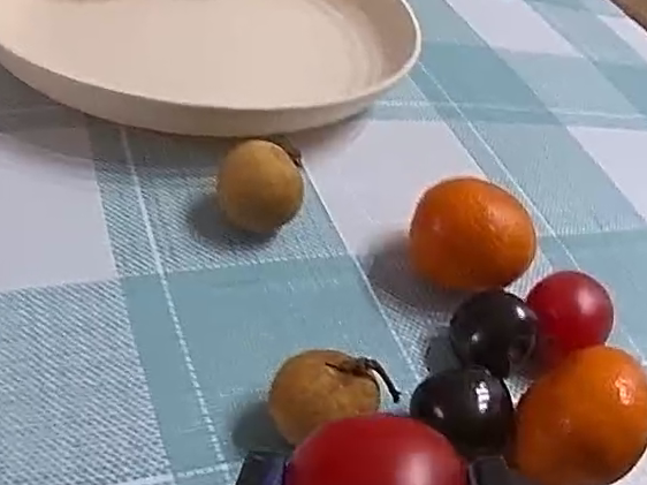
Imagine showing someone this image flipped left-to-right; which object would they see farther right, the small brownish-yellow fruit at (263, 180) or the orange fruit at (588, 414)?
The small brownish-yellow fruit
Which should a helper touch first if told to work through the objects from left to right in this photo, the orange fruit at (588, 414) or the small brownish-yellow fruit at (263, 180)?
The small brownish-yellow fruit
